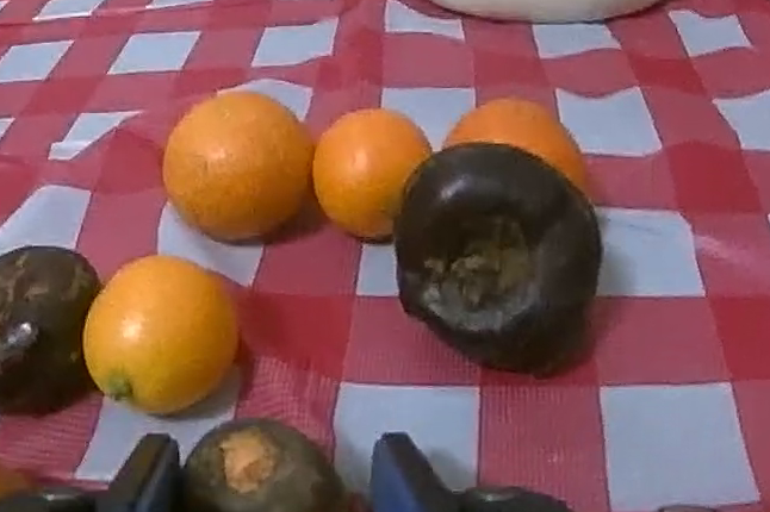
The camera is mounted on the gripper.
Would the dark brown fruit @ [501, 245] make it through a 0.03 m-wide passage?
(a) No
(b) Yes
(a) No
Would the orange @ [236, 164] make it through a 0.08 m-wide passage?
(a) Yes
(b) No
(a) Yes
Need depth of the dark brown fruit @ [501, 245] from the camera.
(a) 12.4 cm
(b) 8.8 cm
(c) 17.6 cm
(c) 17.6 cm
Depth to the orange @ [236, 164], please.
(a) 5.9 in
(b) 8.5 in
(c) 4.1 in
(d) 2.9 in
(b) 8.5 in
